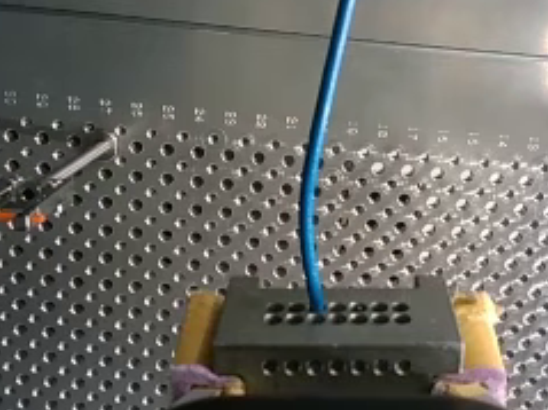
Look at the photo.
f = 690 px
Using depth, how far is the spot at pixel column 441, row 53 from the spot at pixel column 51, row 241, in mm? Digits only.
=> 288
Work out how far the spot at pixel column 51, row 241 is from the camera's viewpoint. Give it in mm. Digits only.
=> 484
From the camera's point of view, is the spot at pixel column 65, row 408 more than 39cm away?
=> Yes
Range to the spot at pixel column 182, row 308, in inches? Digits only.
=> 19.4
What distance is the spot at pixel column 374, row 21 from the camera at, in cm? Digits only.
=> 42.7
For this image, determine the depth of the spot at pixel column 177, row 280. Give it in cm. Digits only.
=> 48.9
